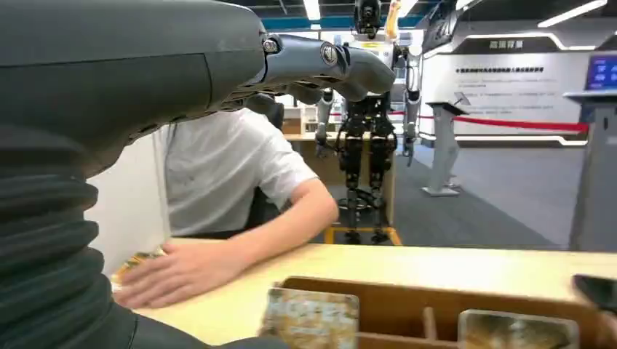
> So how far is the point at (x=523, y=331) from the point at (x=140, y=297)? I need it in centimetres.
around 39 cm
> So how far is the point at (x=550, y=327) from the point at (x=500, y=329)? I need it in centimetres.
around 2 cm
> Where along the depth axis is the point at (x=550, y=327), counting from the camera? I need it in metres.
around 0.15 m
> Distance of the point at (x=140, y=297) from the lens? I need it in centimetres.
around 37 cm
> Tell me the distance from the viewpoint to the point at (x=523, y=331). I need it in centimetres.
around 15 cm
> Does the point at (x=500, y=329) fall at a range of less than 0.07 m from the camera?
no
